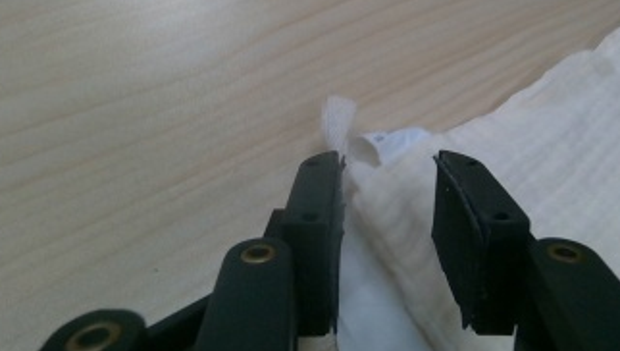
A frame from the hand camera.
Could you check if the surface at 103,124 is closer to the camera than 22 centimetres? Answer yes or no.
Yes
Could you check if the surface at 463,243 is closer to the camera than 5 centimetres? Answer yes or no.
No
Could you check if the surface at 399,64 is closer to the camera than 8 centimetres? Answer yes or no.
No
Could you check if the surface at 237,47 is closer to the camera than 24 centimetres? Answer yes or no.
Yes
